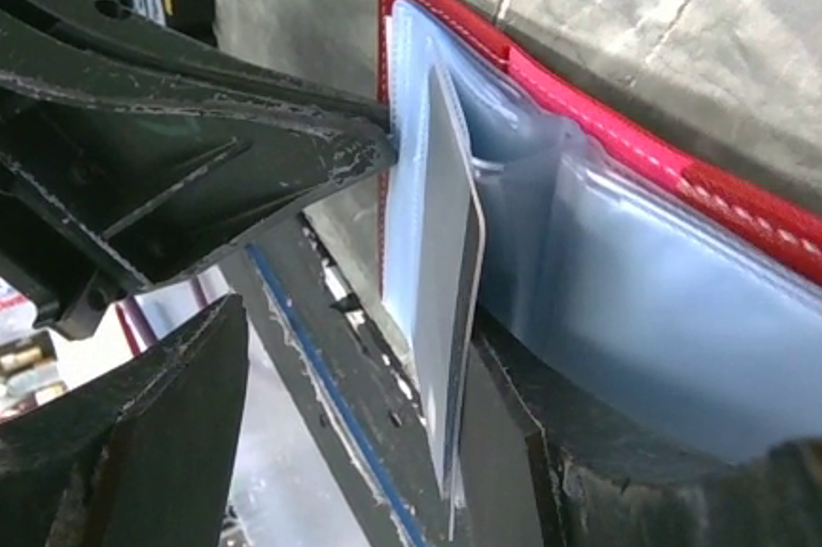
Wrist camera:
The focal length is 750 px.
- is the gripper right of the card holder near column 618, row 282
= no
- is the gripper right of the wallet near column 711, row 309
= no
